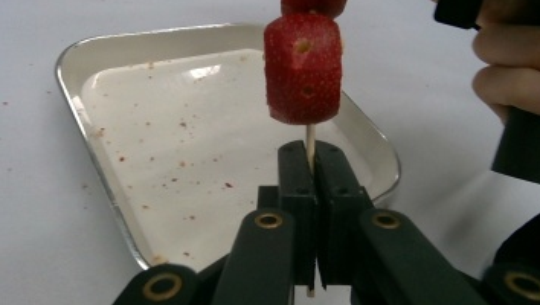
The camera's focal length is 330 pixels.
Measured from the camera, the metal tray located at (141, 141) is seventeen centimetres away.
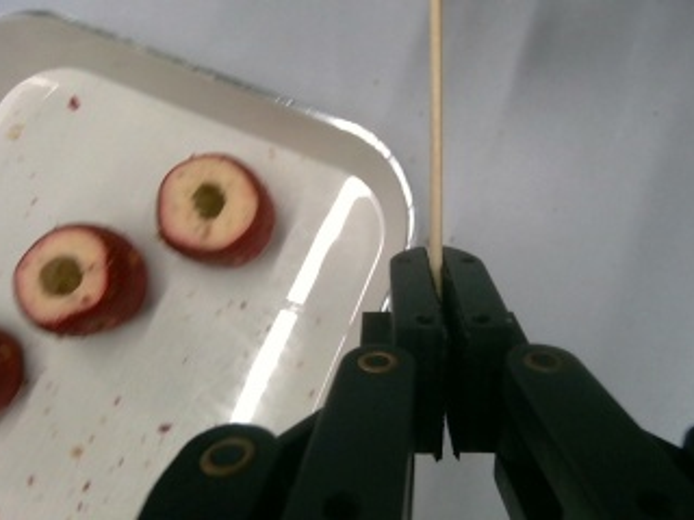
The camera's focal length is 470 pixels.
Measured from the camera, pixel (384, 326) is eight centimetres away.
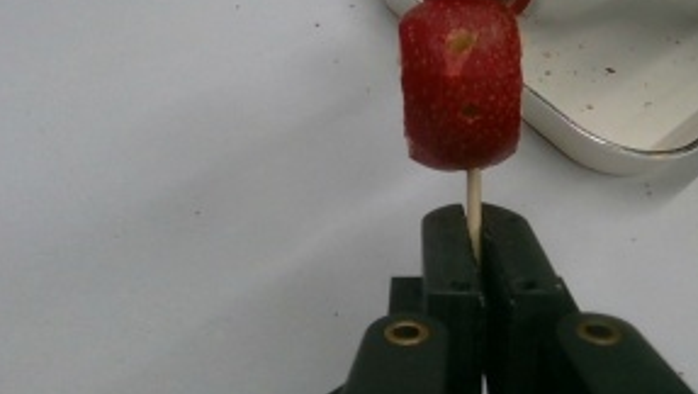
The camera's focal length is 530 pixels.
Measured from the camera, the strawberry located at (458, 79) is eight centimetres away.
